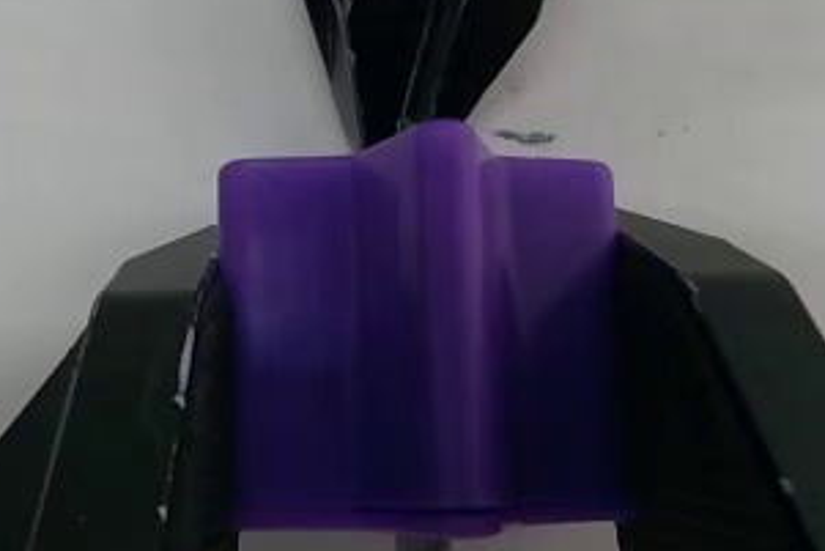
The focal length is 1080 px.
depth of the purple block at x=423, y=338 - 7.8 centimeters.
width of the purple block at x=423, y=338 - 2.9 centimeters.
